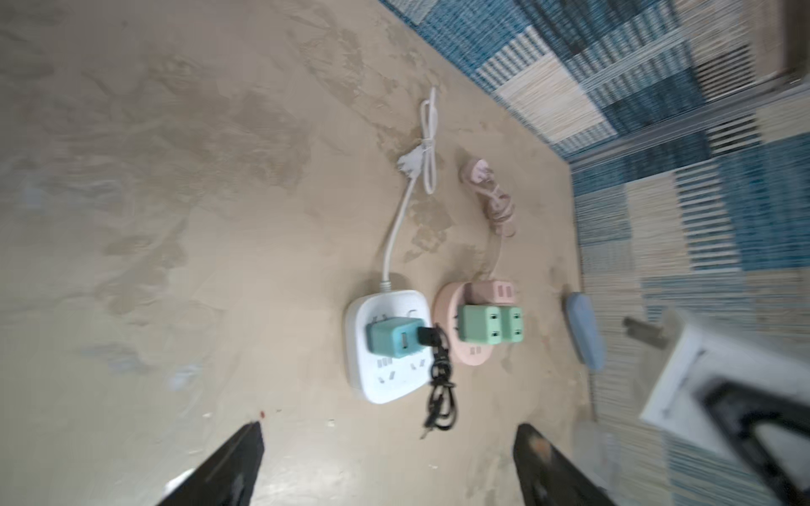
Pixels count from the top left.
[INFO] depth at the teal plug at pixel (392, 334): 0.24 m
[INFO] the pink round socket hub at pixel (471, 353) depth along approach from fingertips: 0.20 m
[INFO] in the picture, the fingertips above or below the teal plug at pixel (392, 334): below
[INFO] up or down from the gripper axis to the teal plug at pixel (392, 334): down
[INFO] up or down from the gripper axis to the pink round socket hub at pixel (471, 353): down
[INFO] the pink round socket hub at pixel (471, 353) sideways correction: 0.11 m to the right
